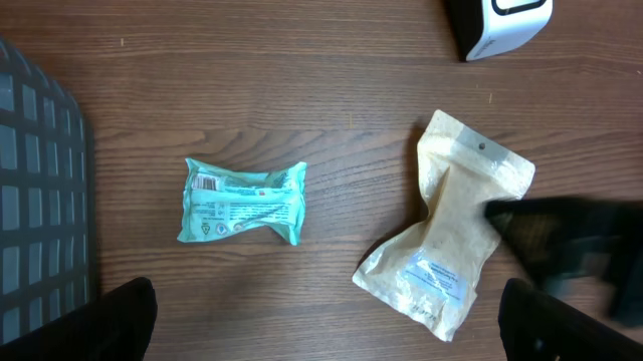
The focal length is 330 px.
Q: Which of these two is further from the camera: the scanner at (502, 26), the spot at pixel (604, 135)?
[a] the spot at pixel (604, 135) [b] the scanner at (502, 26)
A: a
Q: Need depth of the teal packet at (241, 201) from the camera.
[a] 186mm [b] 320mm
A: b
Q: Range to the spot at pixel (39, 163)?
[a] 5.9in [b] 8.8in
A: b
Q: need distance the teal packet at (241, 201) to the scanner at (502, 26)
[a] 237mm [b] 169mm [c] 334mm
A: c
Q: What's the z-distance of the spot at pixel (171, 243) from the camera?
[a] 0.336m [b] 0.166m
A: a
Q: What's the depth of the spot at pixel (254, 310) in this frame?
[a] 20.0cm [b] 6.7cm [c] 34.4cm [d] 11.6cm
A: c
